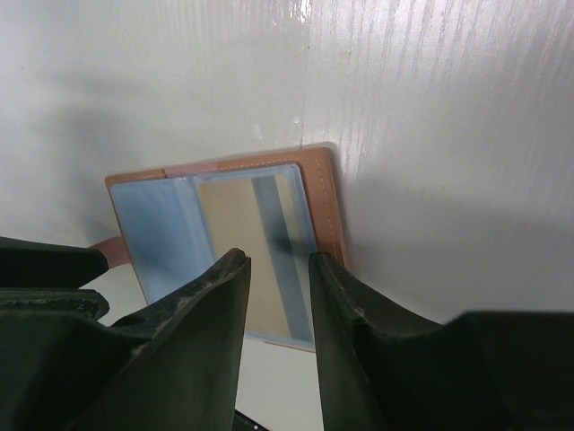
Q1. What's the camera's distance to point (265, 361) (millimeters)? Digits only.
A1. 209

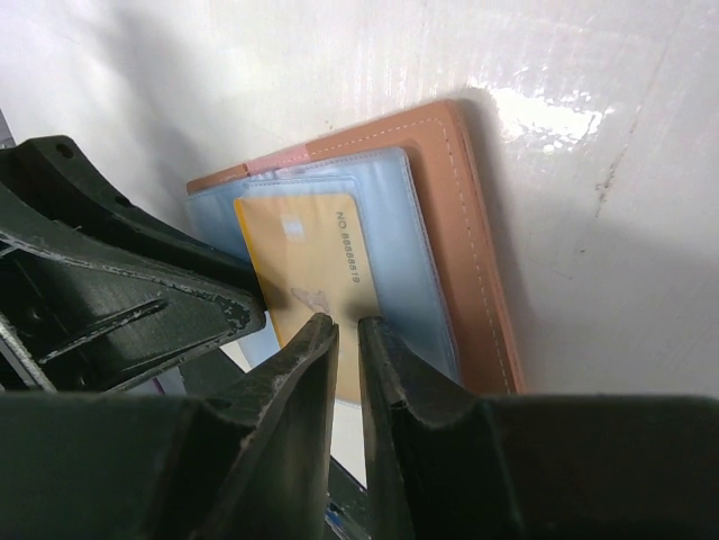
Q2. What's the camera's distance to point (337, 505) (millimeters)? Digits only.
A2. 259

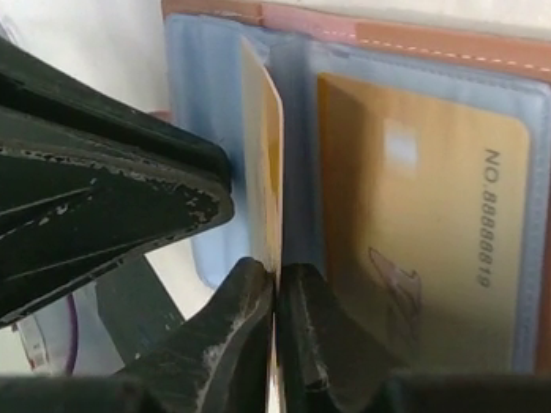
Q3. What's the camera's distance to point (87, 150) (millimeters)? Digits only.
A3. 151

